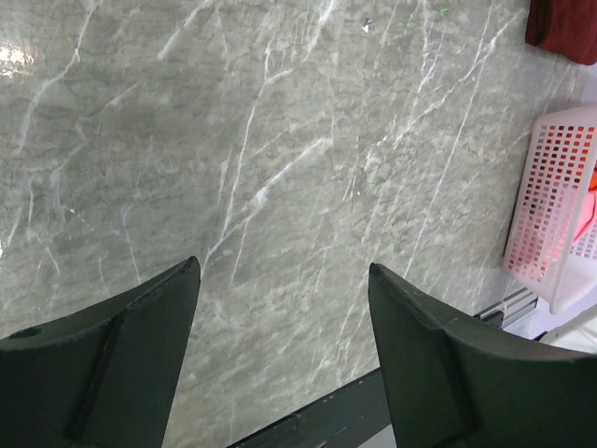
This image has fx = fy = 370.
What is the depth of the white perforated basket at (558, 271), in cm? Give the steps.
Actual size ≈ 29.9 cm
Edges: (549, 114), (549, 302)
Size in the image = 302 - 114 = 188 px
Depth = focal length · actual size / size in the image = 370 · 29.9 / 188 = 58.8 cm
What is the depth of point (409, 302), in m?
0.099
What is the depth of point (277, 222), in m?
0.336
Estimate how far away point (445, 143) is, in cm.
46.0
